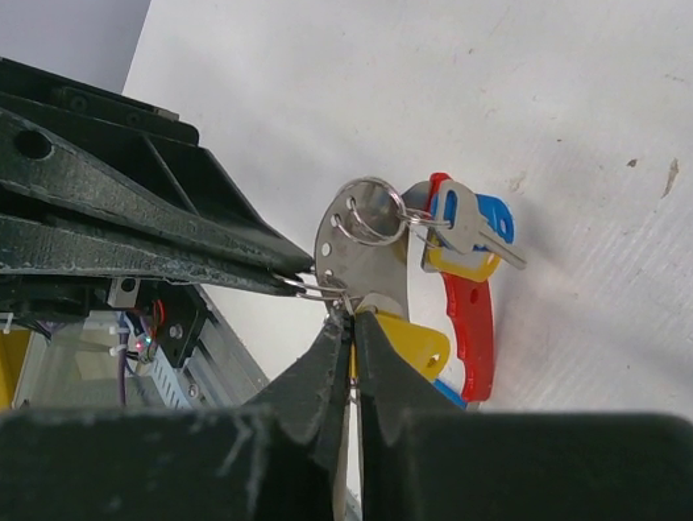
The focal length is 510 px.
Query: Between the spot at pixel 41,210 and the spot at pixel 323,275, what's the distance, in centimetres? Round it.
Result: 8
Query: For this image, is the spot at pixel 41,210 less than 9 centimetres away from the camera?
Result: no
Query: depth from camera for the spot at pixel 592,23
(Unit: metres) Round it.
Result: 0.23
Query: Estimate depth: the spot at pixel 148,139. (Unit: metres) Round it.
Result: 0.18
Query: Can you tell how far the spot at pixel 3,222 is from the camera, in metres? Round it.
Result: 0.14
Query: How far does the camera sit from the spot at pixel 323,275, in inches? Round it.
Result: 6
